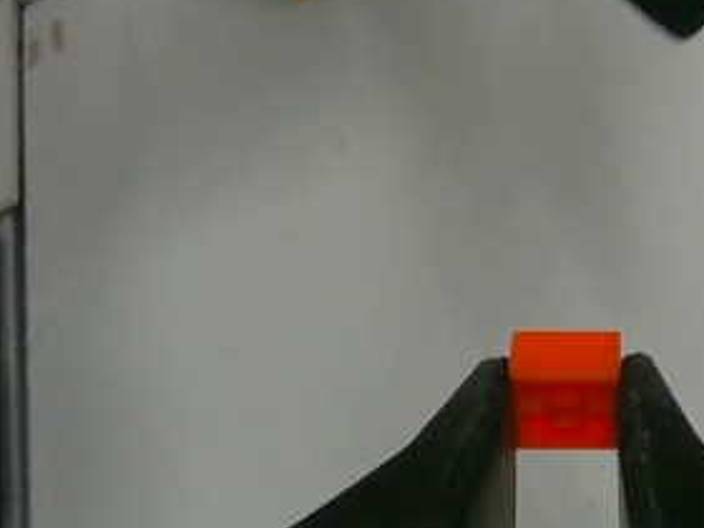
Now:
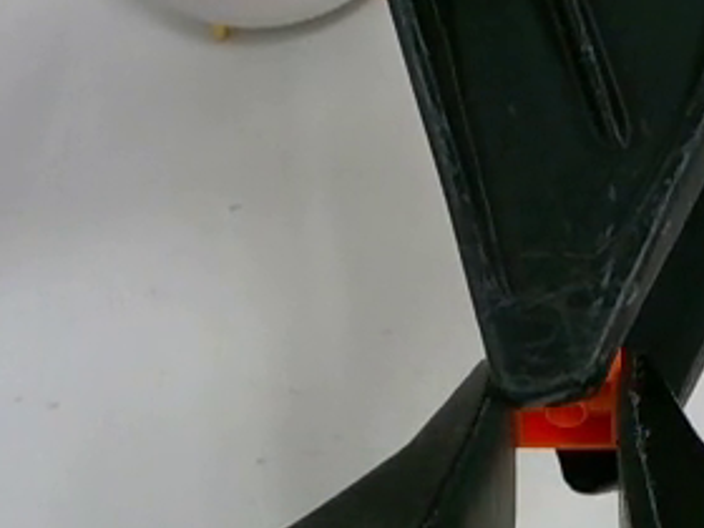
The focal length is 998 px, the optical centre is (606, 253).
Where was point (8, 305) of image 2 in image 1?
[180, 273]
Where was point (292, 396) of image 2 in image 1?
[417, 299]
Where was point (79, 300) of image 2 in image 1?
[232, 256]
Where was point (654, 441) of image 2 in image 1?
on the gripper
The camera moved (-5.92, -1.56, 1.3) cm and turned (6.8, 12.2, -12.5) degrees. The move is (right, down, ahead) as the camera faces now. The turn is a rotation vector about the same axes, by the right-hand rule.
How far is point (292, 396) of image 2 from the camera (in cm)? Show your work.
Match in image 1: (417, 299)
Lens distortion: small
Without the rotation = (417, 299) rotated by (-6.8, -12.2, 12.5) degrees = (162, 356)
Disparity in x = 162 − 292 = -130 px
Pixels from centre = 162 − 606 = -444 px
Depth = (focal length × move right − pixels from centre × move ahead) ÷ disparity = (998 × (-5.92) − (-444) × 1.3) ÷ (-130) = (-5908.16 − (-577.2)) ÷ (-130) = -5330.96 ÷ (-130) = 41.0 cm
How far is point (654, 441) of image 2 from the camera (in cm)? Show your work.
Match in image 1: it moves with the camera, so can't triangulate
Depth by eye ≈ 10.7 cm
